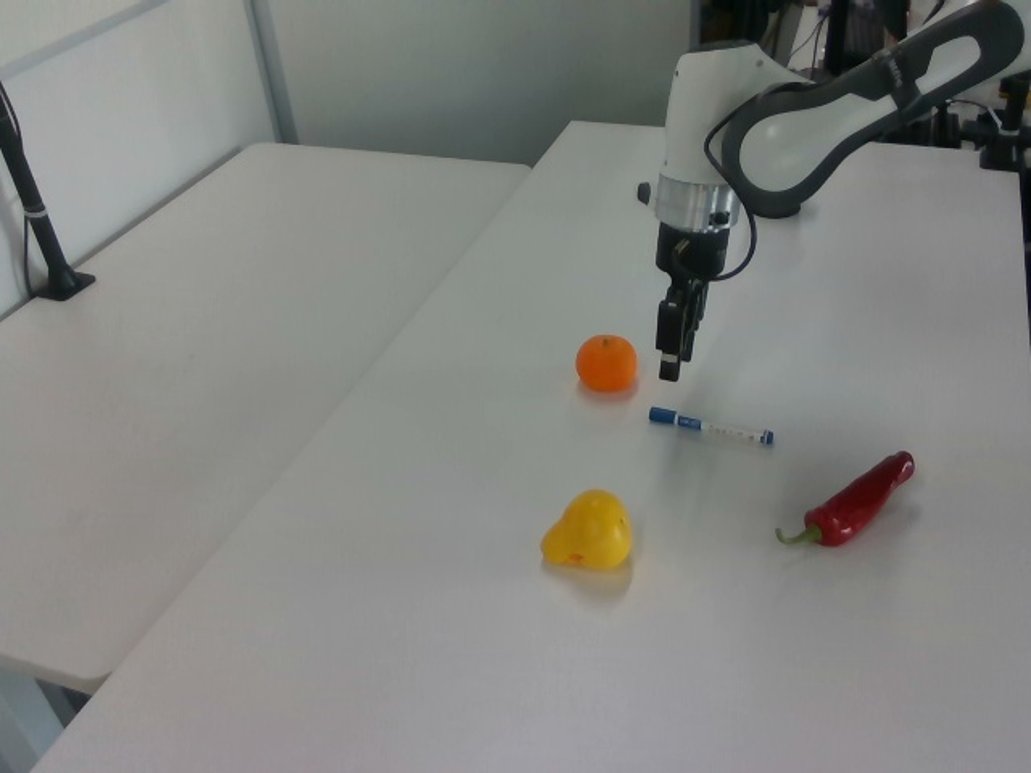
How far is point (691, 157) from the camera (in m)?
0.980
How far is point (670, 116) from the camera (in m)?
0.984
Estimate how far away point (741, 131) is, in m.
0.876
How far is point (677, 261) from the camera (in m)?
1.032
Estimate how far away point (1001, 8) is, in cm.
79.1
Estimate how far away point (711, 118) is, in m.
0.955
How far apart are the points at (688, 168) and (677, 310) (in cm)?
14.4
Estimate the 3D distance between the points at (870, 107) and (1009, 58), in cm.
11.1
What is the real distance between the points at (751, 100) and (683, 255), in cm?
16.6
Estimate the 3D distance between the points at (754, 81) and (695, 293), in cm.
22.7
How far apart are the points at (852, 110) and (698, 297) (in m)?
0.275
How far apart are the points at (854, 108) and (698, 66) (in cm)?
17.2
